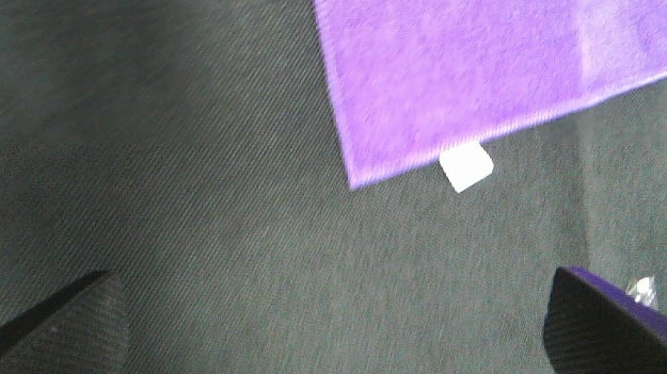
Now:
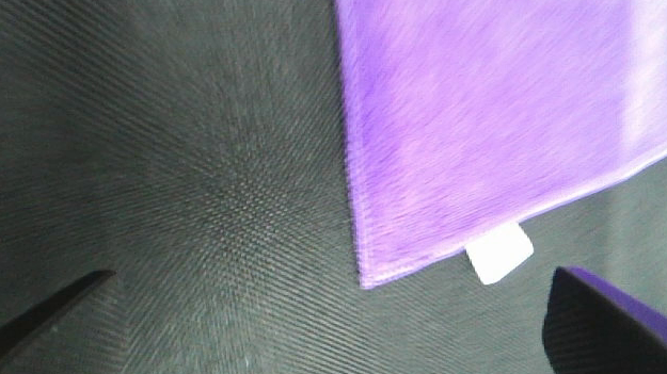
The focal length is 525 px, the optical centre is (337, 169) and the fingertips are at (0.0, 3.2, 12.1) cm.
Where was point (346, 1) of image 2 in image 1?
out of view
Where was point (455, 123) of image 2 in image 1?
[416, 60]
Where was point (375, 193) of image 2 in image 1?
[352, 112]
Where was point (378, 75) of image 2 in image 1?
[346, 23]
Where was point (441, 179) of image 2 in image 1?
[409, 104]
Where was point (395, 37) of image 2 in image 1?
out of view
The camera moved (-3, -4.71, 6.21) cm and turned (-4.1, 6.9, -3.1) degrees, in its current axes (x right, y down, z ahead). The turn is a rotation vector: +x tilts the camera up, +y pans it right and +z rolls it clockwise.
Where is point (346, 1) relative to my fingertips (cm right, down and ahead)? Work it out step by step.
In image 1: out of view, so can't triangulate
Depth ≈ 13.6 cm
Right of the camera = (x - centre x) × depth / focal length = (346 - 337) × 13.6 / 525 = 0.2 cm
Down from the camera = (y - centre y) × depth / focal length = (1 - 169) × 13.6 / 525 = -4.4 cm
Offset = (right, down, depth) - fingertips = (0.2, -4.4, 13.6) - (0.0, 3.2, 12.1) = (0.2, -7.6, 1.5) cm
Is that point where the fingertips would close? no
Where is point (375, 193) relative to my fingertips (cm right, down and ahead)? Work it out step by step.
In image 1: (352, 112)
Lens distortion: small
With the camera's turn undone = (352, 112) rotated by (4.1, -6.9, 3.1) degrees = (293, 73)
Parallax in y = 73 - 193 = -120 px
Pixels from centre = 73 - 169 = -96 px
Depth = (focal length × move down - pixels from centre × move ahead) / parallax = (525 × (-4.71) - (-96) × 6.21) / (-120) = (-2472.75 - (-596.16)) / (-120) = -1876.59 / (-120) = 15.6 cm
Right of the camera = (x - centre x) × depth / focal length = (375 - 337) × 15.6 / 525 = 1.1 cm
Down from the camera = (y - centre y) × depth / focal length = (193 - 169) × 15.6 / 525 = 0.7 cm
Offset = (right, down, depth) - fingertips = (1.1, 0.7, 15.6) - (0.0, 3.2, 12.1) = (1.1, -2.5, 3.5) cm
Is that point where the fingertips would close? no
